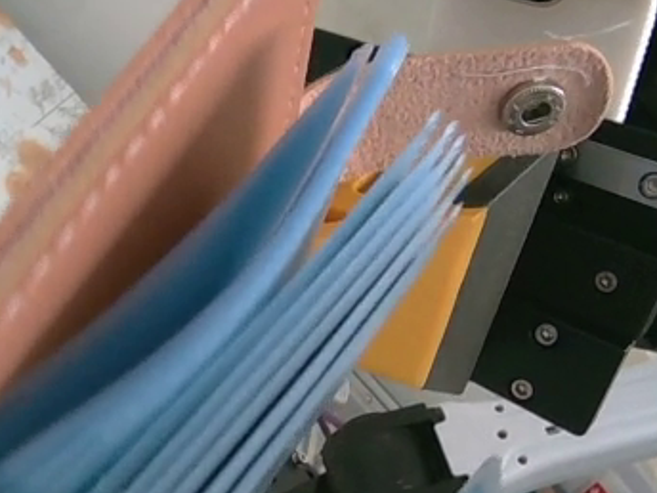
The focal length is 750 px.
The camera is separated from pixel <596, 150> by 17.1 cm.
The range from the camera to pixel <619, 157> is 16.9 cm.
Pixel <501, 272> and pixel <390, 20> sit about 58.2 cm from each other.
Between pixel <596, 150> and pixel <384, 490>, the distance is 31.0 cm.
